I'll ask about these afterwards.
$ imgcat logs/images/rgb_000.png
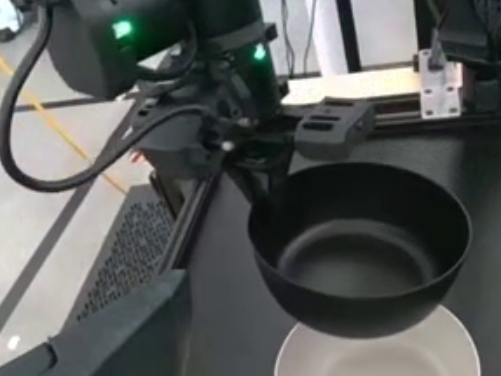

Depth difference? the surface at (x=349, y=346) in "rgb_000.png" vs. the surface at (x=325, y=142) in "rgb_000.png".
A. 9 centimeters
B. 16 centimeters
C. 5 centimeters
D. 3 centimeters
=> B. 16 centimeters
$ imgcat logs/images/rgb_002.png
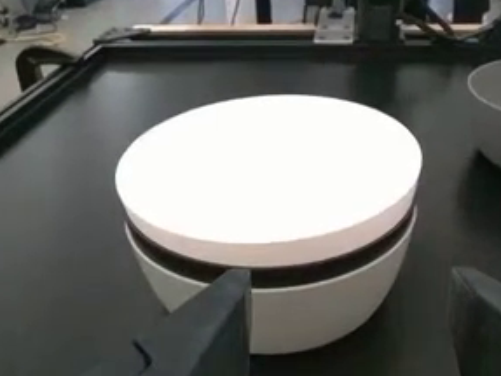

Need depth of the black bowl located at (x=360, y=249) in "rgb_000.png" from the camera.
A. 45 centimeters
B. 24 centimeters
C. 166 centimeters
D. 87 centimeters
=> A. 45 centimeters
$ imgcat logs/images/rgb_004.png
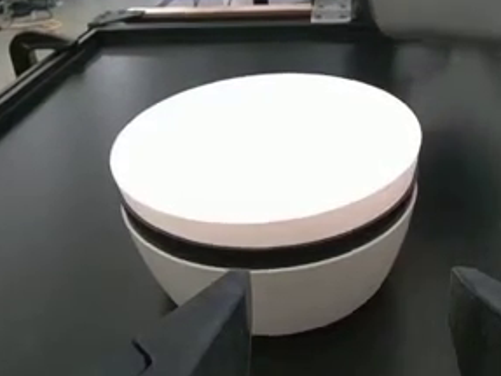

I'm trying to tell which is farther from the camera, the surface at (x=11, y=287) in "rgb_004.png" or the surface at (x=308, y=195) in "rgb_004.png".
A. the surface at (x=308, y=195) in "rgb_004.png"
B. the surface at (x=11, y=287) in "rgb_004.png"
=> B. the surface at (x=11, y=287) in "rgb_004.png"
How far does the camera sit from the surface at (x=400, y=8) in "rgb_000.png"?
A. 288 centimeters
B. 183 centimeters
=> A. 288 centimeters
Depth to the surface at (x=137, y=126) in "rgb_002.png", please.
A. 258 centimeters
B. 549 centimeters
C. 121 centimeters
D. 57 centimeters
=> D. 57 centimeters
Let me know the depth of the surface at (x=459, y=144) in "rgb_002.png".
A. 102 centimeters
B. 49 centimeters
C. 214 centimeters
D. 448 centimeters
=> B. 49 centimeters
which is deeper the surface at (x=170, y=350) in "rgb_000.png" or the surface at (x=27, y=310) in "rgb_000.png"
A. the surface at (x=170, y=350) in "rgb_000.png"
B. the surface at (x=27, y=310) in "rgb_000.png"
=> B. the surface at (x=27, y=310) in "rgb_000.png"
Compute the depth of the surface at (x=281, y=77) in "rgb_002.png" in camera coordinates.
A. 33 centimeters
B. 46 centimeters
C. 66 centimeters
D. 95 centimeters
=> C. 66 centimeters
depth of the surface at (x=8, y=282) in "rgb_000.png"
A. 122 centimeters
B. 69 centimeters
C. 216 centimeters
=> C. 216 centimeters
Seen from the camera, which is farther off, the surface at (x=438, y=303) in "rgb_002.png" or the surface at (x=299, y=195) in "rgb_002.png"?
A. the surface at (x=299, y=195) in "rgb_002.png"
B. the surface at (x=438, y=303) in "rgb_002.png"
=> B. the surface at (x=438, y=303) in "rgb_002.png"
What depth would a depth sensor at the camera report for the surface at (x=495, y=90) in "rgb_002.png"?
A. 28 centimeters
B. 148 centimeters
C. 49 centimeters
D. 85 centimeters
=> C. 49 centimeters
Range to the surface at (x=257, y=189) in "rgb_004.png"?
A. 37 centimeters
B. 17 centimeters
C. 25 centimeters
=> C. 25 centimeters
